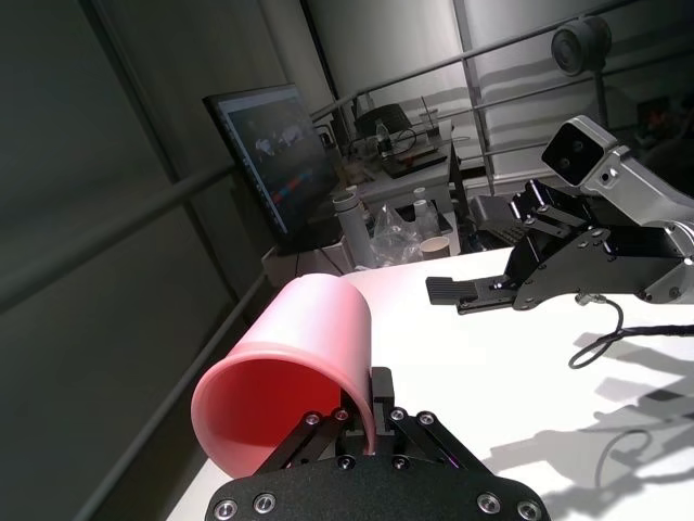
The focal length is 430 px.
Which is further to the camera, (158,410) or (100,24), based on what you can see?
(100,24)

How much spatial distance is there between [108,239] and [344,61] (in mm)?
2914

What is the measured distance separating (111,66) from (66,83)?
193 mm

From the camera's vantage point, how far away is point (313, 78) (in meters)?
3.03

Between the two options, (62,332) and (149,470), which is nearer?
(62,332)

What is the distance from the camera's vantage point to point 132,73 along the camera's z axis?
4.051 feet

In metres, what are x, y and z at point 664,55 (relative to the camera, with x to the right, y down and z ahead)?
(1.933, -1.228, 2.540)

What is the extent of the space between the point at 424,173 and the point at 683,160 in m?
1.30

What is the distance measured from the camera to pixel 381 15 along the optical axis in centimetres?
300.0

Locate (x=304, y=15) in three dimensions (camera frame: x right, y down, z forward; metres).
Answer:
(-0.289, -1.796, 3.108)

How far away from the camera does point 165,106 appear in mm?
1361

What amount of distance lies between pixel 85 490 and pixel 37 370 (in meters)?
0.26

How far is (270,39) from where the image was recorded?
236.4cm

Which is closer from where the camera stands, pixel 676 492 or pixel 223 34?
pixel 676 492

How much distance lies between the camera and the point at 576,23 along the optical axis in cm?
227.8

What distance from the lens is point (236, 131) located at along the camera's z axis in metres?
0.95

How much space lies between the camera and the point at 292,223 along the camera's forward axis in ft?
3.59

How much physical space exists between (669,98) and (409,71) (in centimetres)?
166.0

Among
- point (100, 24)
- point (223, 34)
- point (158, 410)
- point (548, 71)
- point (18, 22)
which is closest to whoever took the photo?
point (158, 410)

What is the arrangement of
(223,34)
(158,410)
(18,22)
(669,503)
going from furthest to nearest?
(223,34) → (18,22) → (158,410) → (669,503)

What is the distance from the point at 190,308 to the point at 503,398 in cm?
102.9

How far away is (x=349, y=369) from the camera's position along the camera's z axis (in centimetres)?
14.7

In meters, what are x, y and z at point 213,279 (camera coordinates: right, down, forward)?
(-0.423, 0.064, 1.377)
